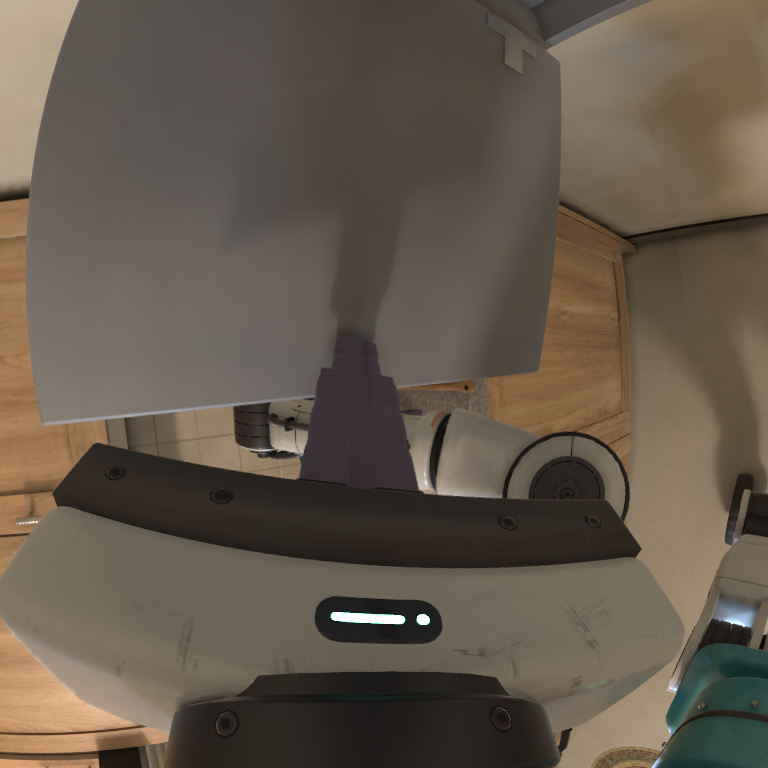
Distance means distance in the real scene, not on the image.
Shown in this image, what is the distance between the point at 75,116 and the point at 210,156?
0.233 ft

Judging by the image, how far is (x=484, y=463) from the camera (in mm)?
256

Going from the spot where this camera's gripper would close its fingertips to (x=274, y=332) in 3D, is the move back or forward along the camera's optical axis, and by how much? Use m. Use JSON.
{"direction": "back", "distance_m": 0.019}

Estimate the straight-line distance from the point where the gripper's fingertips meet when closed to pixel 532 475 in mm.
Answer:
133

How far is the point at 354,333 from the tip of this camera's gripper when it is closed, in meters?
0.016

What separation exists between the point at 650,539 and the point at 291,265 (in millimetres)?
1453

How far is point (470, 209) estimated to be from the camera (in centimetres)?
23.3

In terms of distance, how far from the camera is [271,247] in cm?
17.5

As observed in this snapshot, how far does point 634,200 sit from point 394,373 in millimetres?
901

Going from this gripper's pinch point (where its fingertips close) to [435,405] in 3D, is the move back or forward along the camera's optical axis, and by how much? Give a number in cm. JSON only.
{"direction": "forward", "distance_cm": 41.5}

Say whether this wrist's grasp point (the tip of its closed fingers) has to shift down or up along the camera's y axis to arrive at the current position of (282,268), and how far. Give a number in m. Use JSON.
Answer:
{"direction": "up", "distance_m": 0.044}

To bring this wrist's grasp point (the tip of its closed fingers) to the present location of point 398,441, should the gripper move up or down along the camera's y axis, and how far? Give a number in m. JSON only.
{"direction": "down", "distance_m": 0.031}

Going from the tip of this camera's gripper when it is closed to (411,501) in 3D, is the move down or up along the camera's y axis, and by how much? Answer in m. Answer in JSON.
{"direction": "down", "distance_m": 0.038}

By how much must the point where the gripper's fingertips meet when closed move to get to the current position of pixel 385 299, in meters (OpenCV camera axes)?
(0.017, -0.035, 0.011)

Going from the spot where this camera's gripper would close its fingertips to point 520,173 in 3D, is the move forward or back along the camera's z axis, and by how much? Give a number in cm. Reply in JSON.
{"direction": "forward", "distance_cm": 4.2}

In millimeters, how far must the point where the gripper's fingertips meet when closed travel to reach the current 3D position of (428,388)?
420

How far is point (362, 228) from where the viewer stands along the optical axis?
197 mm

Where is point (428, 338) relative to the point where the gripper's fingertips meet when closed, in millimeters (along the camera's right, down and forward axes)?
(45, -16, 37)

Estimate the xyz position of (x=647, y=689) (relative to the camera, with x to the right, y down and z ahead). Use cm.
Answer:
(107.3, 124.4, 96.5)

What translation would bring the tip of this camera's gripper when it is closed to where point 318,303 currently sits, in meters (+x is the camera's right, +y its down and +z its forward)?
(-0.018, -0.029, -0.010)
